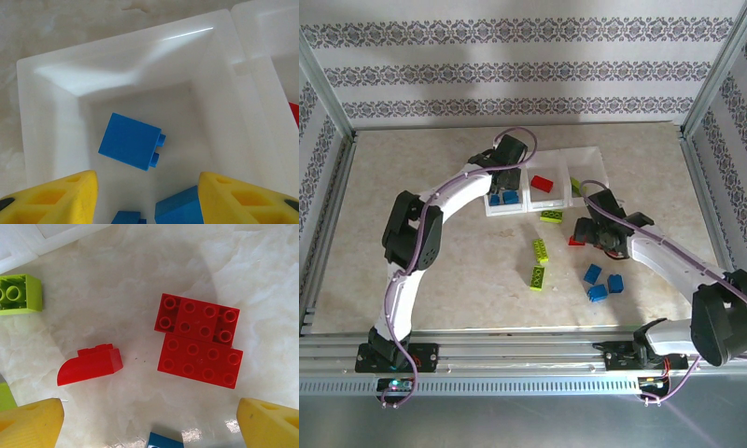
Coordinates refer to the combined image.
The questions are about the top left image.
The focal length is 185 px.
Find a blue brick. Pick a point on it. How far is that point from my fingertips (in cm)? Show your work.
Where the fingertips would meet: pixel (148, 180), depth ≈ 9.4 cm
Blue brick: pixel (128, 147), depth ≈ 13.2 cm
Forward = object depth - fingertip depth = 13.2 - 9.4 = 3.8 cm
Right of the fingertips ≈ -1.4 cm
Down from the fingertips ≈ -1.0 cm
Straight-line distance = √(forward² + right² + down²) = √(3.8² + (-1.4)² + (-1.0)²) = 4.2 cm
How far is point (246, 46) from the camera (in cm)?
9.1
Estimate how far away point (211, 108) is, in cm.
13.6
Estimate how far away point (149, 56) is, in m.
0.114
